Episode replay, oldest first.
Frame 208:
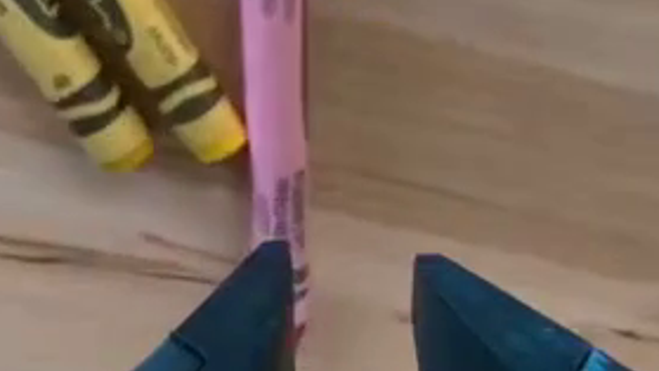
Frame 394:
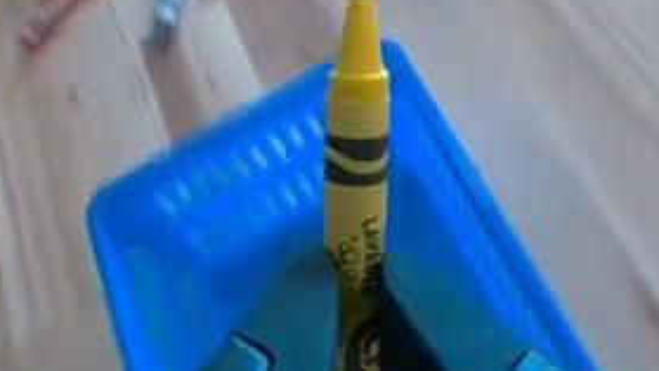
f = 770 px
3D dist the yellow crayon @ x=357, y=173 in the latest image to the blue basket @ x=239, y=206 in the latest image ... 177 mm
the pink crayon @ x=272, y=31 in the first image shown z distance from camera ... 105 mm
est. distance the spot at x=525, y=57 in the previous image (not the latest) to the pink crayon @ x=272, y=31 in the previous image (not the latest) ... 38 mm
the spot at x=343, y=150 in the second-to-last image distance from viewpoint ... 119 mm
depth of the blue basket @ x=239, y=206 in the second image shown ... 274 mm
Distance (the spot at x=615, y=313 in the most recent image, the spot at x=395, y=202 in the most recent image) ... 81 mm
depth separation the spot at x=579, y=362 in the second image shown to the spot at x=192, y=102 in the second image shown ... 127 mm
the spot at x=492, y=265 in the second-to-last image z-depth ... 135 mm
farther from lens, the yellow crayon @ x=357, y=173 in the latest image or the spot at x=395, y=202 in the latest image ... The spot at x=395, y=202 in the latest image
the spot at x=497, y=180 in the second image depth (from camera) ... 273 mm
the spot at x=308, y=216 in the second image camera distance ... 284 mm
